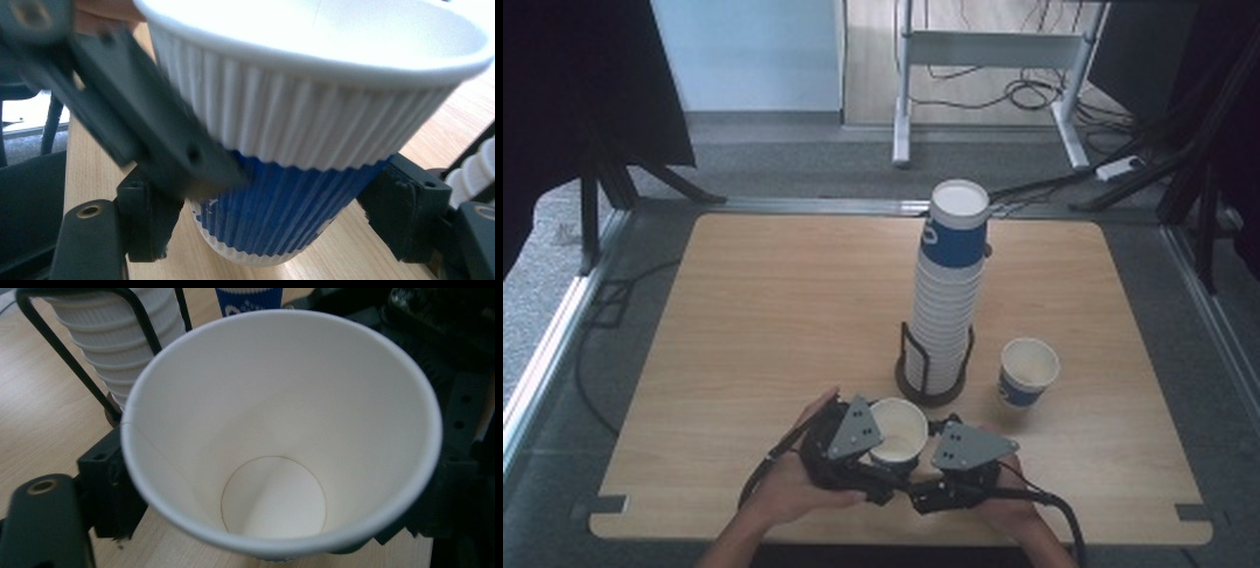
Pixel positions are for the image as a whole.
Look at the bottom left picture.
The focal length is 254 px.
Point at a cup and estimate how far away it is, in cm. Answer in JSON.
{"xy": [280, 433], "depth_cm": 11.4}
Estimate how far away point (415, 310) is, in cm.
10.6
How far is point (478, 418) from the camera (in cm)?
9.1
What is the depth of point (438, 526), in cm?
6.4
